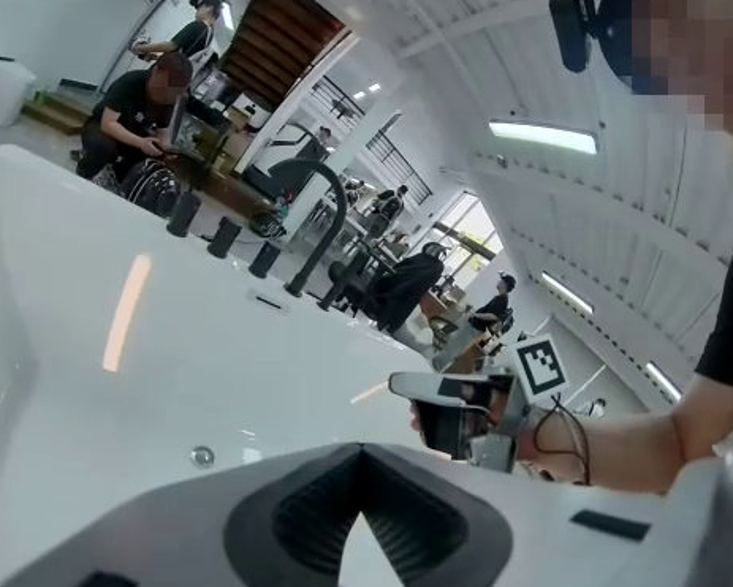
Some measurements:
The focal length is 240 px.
Which one is deeper in the image, the point at column 573, row 298 or the fittings seen at column 222, row 234? Answer: The point at column 573, row 298
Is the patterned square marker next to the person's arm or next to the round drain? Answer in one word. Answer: Arm
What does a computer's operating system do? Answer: It manages the computer's hardware and lets other programs run on it.
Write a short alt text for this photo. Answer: A gripper's view over a glossy white tub with black fittings, with people working in a large room behind it.
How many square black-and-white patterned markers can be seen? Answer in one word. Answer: One
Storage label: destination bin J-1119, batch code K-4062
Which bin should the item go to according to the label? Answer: The item should go to bin J-1119.
